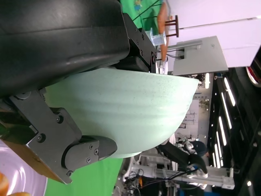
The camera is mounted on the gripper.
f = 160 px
The camera depth at the point at [217, 40] is 126cm.
From the viewpoint of this photo, the point at [12, 188] is 27cm away.
The distance from the camera to the point at [244, 135] exceeds that to the point at [226, 15] by 302cm.
The image puts the point at [209, 61] at a depth of 108cm.
The distance between the lens and the point at [19, 165] is 29cm.
Along the camera's viewing axis, the point at [206, 66] is 105cm out.
